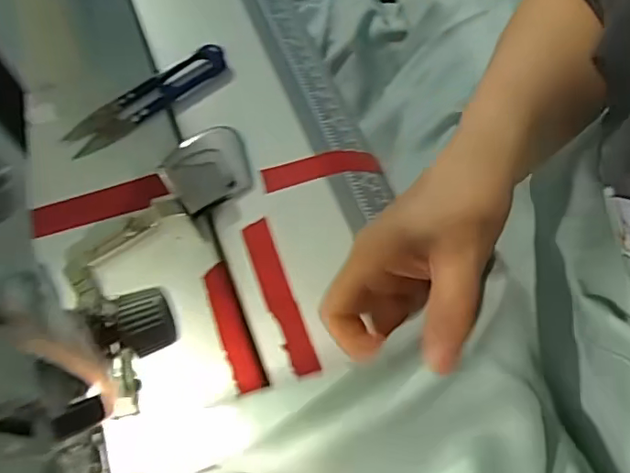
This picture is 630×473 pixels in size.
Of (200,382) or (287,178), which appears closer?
(200,382)

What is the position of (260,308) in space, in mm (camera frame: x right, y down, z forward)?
(-31, 41, 312)

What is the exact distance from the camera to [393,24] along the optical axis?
74.8 cm

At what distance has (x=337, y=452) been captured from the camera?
26.4 cm

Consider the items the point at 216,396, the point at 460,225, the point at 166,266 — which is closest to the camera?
the point at 460,225

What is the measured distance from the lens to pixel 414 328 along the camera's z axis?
260 mm

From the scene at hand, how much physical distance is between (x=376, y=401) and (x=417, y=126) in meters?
0.368

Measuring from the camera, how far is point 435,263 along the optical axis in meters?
0.253

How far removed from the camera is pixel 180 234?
328mm

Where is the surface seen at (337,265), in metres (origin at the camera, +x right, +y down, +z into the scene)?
(0.013, 0.017, 0.322)

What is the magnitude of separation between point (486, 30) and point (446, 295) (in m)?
0.456

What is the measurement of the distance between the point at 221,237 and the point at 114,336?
0.159m

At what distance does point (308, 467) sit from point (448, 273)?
0.117m

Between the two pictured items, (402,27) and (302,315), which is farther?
(402,27)

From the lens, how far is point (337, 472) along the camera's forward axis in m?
0.265

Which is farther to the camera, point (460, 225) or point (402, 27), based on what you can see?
point (402, 27)

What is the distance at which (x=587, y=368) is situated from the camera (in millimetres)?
344

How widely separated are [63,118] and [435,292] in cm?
27.2

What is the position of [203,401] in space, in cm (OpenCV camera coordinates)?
(-5.8, 8.6, 28.4)

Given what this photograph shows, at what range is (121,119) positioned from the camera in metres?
0.361

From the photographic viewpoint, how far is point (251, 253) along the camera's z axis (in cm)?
32.6

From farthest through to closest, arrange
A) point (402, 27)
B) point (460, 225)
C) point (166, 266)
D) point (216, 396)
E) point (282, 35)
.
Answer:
point (402, 27), point (282, 35), point (166, 266), point (216, 396), point (460, 225)

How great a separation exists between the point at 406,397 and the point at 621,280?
17.5 centimetres
